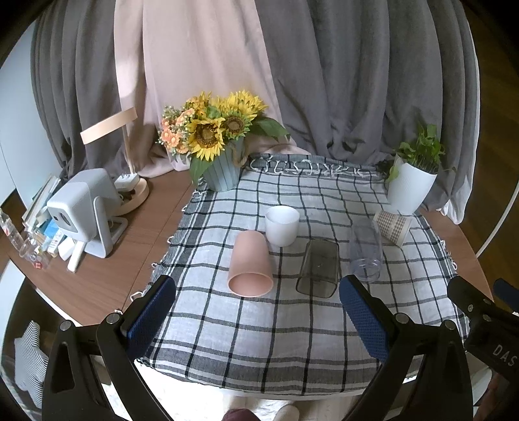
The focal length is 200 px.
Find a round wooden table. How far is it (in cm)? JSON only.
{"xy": [107, 275], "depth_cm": 35.7}
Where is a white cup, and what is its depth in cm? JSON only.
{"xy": [281, 224], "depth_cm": 36.8}
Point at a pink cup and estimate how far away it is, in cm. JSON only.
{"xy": [249, 264], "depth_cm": 30.5}
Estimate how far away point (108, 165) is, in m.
0.676
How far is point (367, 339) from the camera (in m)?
0.069
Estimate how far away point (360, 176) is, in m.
0.611
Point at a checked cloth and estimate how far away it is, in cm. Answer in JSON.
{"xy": [266, 327], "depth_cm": 29.0}
